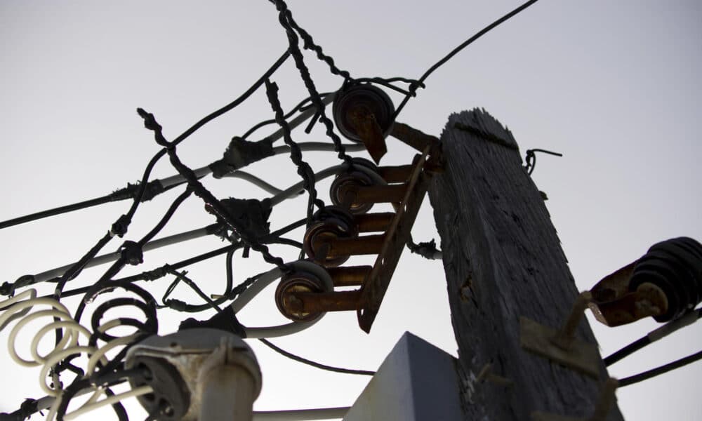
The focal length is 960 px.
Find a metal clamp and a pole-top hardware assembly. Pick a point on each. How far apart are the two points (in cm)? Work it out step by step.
Metal clamp: at (563, 340), depth ~ 187.7 cm
Pole-top hardware assembly: at (349, 241), depth ~ 261.6 cm
Gap across the image ~ 45.4 cm
Depth gap = 261.6 - 187.7 = 73.9 cm
Distance = sqrt(gap across the image**2 + depth gap**2) = sqrt(45.4**2 + 73.9**2) = 86.7 cm
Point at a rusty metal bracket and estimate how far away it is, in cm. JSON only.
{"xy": [393, 243], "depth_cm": 246.9}
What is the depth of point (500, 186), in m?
2.30
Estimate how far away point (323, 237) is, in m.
2.65
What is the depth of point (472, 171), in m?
2.35
